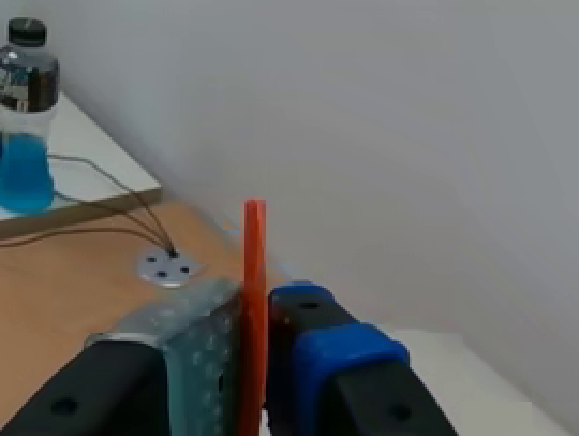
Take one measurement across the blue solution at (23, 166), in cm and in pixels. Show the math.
Real span ~ 9.3 cm
Opposite edges: (23, 134), (23, 213)
Span in pixels = 213 - 134 = 79 px
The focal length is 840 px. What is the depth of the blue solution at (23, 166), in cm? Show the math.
Depth = focal length * real span / span in pixels = 840 * 9.3 / 79 = 98.9 cm
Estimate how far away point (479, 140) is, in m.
0.734
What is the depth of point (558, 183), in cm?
68.9
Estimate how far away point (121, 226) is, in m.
1.023
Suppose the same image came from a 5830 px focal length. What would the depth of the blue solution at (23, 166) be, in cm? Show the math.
Depth = focal length * real span / span in pixels = 5830 * 9.3 / 79 = 686.3 cm
